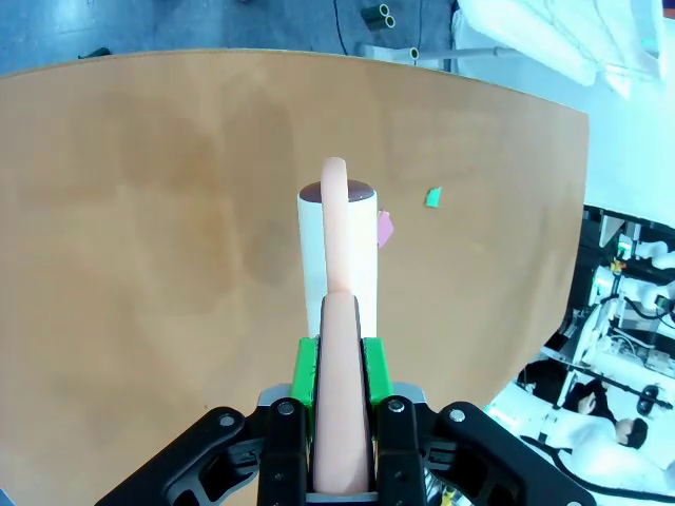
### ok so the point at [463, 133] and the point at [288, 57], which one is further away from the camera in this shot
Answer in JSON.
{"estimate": "point at [463, 133]"}

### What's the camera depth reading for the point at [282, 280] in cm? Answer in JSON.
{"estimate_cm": 28.9}

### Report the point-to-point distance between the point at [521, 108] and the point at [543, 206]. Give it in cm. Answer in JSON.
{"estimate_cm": 21.3}

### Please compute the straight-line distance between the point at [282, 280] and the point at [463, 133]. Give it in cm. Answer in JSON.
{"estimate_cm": 26.8}

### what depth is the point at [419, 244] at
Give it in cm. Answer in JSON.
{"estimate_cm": 39.1}

